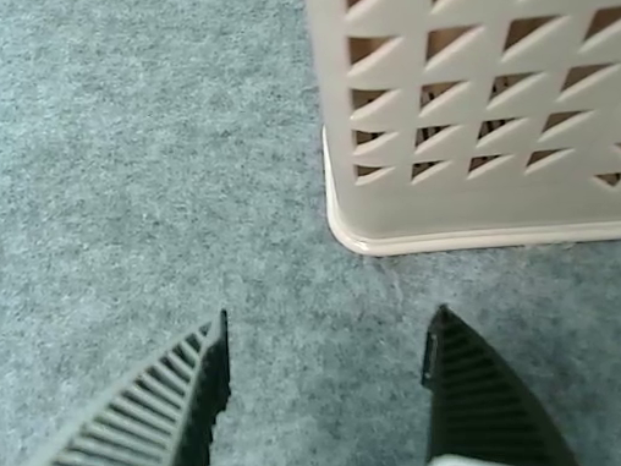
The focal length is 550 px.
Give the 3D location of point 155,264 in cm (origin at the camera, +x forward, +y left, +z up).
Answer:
(19.9, 5.6, -1.2)

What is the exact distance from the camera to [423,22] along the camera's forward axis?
4.14 inches

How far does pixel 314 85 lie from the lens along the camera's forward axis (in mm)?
228

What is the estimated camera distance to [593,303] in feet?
0.574

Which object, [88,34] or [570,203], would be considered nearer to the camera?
[570,203]

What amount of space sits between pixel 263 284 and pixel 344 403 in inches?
1.88

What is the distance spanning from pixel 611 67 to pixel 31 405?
19.0cm

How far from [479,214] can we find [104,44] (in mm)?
188

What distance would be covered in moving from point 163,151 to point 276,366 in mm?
101

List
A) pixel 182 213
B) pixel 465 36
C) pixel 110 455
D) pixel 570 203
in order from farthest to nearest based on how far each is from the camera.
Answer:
1. pixel 182 213
2. pixel 570 203
3. pixel 465 36
4. pixel 110 455

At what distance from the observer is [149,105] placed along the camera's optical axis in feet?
0.766

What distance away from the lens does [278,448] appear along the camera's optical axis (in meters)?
0.166

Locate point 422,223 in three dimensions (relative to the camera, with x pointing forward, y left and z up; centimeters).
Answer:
(17.6, -3.5, 0.3)

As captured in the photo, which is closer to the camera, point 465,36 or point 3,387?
point 465,36

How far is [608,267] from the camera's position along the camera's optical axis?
180mm

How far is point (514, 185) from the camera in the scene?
0.157 meters

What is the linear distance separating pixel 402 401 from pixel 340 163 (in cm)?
7.4

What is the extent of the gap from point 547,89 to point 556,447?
7.4 centimetres

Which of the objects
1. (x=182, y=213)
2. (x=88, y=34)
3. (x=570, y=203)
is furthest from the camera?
(x=88, y=34)

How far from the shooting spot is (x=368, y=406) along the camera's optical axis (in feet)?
0.551

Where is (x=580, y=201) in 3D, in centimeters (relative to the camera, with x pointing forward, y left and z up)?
(16.6, -7.9, 0.9)

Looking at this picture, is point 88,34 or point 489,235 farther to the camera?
point 88,34

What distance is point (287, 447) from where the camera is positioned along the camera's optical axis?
0.543 ft
